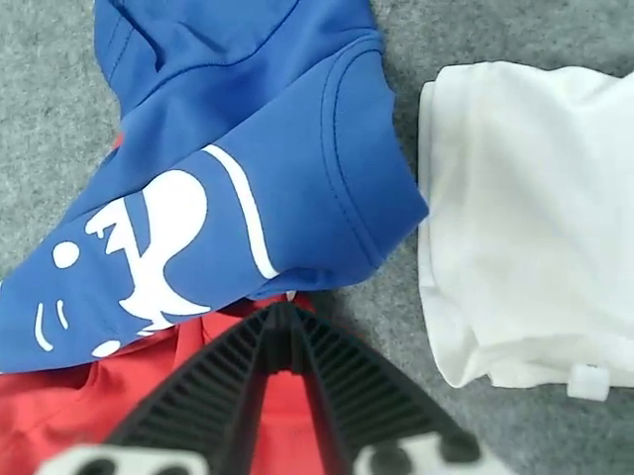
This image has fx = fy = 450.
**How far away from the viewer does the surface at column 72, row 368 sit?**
18 cm from the camera.

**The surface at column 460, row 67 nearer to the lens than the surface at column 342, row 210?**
nope

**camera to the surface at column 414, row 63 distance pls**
Roughly 20 cm.

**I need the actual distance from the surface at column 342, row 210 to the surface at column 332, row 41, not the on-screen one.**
8 cm or so.

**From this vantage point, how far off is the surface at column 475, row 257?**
Estimated at 18 cm.

